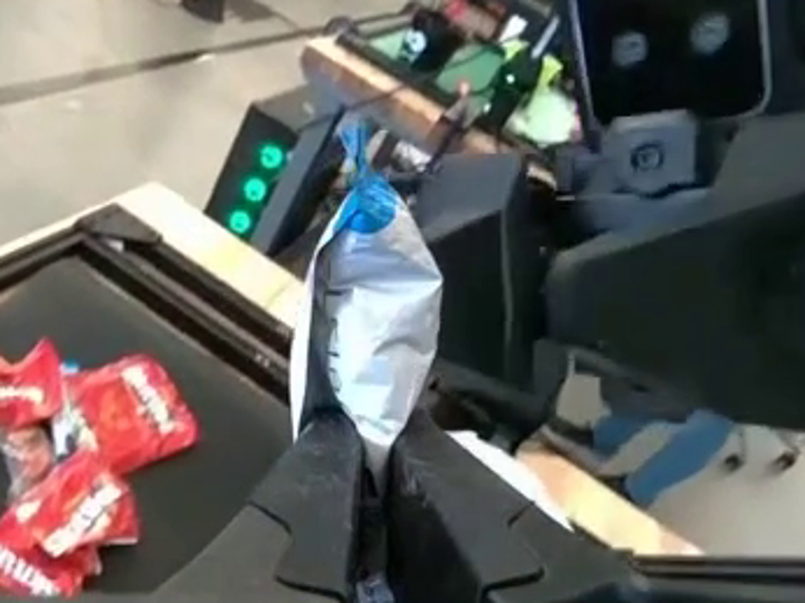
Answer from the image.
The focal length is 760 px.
Suppose the image is a map with north at the bottom. Is the red pack @ (3, 394) north of the red candy @ (75, 511)?
=> no
Which side, left or right, should the arm veer to deliberately nudge the red pack @ (3, 394)?
=> left
